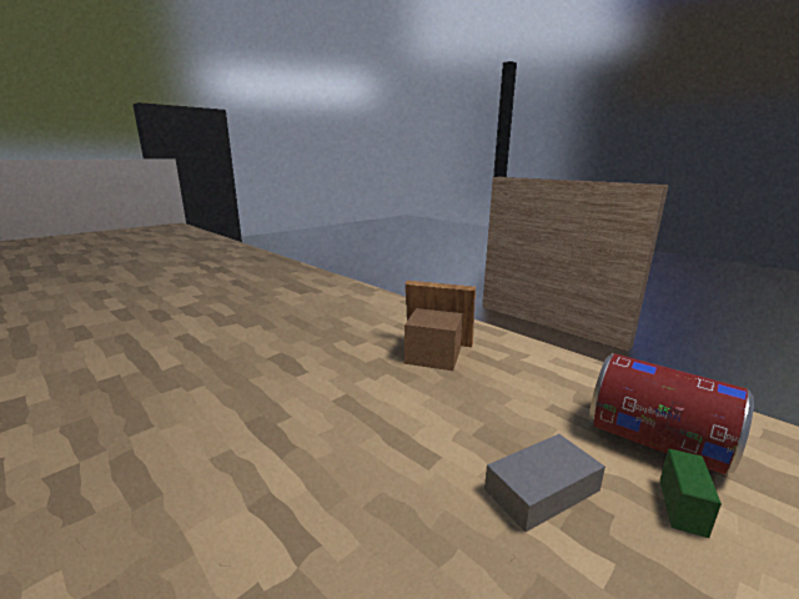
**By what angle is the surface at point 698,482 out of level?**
0 degrees

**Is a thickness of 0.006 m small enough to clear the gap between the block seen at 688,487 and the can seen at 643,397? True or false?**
true

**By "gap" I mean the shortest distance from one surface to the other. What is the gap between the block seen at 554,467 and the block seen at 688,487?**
0.046 m

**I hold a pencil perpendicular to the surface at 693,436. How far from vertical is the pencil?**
84 degrees

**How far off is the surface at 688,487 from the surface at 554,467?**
0.088 m

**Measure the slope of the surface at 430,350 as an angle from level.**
90 degrees

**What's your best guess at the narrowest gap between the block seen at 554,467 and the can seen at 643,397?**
0.045 m

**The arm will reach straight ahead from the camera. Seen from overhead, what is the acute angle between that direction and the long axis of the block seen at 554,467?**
61 degrees

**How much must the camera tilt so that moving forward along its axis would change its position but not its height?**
20 degrees

